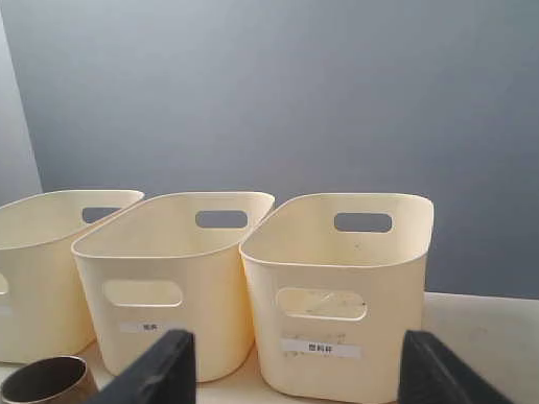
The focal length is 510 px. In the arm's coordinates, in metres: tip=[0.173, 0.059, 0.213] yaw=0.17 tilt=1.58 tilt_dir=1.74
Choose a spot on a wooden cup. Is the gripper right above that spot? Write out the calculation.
Wooden cup: pixel (43, 401)
Going straight down, the gripper lands: below the picture
Error right in the picture ≈ -0.204 m
Error up in the picture ≈ 0.218 m
Picture right, in the arm's axes = (cos(yaw), sin(yaw)) = (cos(0.17), sin(0.17)) = (0.986, 0.169)
Picture up, in the arm's axes = (-sin(yaw), cos(yaw)) = (-0.169, 0.986)
Move = error right × picture right + error up × picture up = -0.204 × (0.986, 0.169) + 0.218 × (-0.169, 0.986) = (-0.238, 0.180) m
Goal = tip + move = (0.173, 0.059) + (-0.238, 0.180) = (-0.065, 0.239) m
Length of the move = √((-0.238)² + 0.180²) = 0.298 m
Lined up (within 0.02 m)? 0.298 ≥ 0.02, so no
